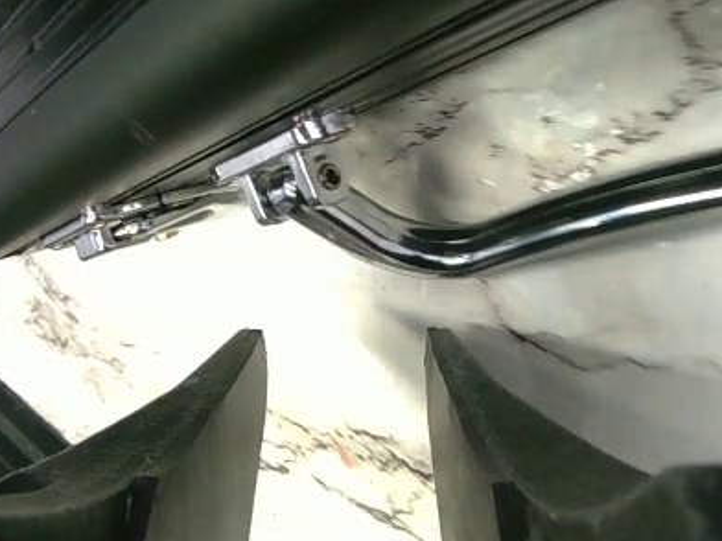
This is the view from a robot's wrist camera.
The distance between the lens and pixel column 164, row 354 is 23.9 cm.
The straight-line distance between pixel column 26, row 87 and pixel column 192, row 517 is 6.9 cm.
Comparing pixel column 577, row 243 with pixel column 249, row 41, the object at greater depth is pixel column 577, row 243.
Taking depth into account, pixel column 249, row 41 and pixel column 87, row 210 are 7.1 cm apart.
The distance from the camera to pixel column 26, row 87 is 11.0 cm.
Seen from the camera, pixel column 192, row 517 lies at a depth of 9.0 cm.
